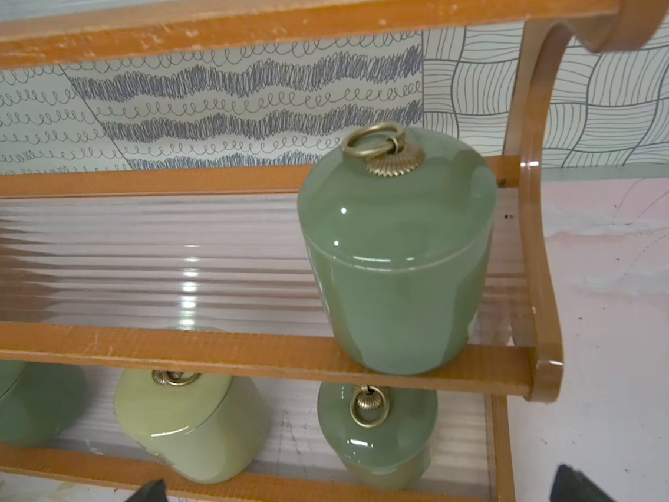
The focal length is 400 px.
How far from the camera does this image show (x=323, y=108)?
1.544 feet

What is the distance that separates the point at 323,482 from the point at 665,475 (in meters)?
0.247

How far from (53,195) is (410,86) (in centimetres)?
34.4

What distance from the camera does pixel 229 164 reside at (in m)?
0.556

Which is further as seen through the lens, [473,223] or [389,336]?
[389,336]

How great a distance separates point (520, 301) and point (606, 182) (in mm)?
338

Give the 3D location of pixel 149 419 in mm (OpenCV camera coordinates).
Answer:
(-113, 97, 246)

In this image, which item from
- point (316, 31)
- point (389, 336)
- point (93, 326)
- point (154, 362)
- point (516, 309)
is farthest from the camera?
point (93, 326)

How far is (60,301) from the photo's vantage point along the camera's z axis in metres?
0.258

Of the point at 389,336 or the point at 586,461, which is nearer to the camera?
the point at 389,336

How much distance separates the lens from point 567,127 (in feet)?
1.436

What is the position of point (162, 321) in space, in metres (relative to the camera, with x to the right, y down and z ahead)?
(-0.100, 0.039, 0.236)

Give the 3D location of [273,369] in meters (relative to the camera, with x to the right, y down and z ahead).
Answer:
(-0.030, 0.055, 0.197)

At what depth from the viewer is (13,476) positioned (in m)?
0.360

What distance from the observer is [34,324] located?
0.246 meters

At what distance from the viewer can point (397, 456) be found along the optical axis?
21.8cm

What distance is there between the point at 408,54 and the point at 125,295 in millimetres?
334

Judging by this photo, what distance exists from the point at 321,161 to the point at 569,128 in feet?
1.302

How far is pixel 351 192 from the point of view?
5.50 inches

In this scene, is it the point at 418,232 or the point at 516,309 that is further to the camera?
the point at 516,309

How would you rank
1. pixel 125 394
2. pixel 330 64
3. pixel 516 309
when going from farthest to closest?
pixel 330 64 → pixel 125 394 → pixel 516 309

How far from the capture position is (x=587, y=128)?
0.433 m

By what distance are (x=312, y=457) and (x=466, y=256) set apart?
249 mm
